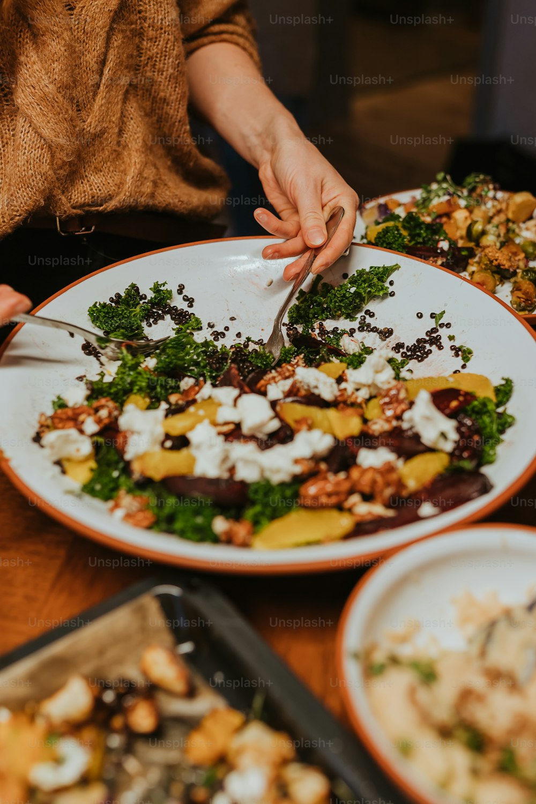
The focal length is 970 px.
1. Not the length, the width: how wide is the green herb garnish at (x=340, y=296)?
about 0.050m
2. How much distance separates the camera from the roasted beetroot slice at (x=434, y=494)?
about 0.665m
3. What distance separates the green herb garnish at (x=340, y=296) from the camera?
about 0.882m
